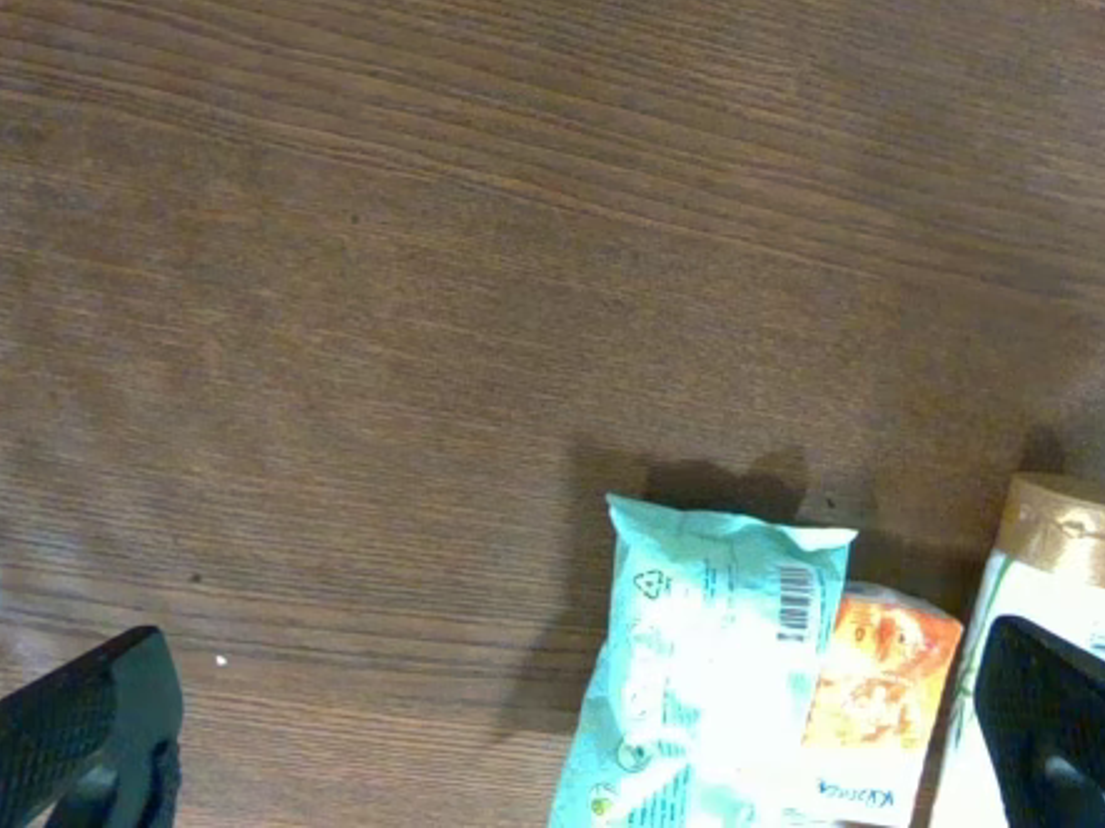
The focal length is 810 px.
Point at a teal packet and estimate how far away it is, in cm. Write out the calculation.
Location: (727, 579)
Edge pixels: (600, 659), (808, 698)
Apparent size = sqrt((808 - 600)^2 + (698 - 659)^2) = 212 px
Actual size: about 6.7 cm
Depth = focal length * actual size / apparent size = 810 * 6.7 / 212 = 25.6 cm
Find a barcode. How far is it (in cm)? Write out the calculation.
Location: (794, 579)
Edge pixels: (796, 567), (796, 642)
Apparent size = 642 - 567 = 75 px
Actual size: about 2.3 cm
Depth = focal length * actual size / apparent size = 810 * 2.3 / 75 = 24.8 cm
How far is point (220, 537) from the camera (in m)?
0.26
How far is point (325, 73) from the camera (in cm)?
25.2
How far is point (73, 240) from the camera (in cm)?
24.8
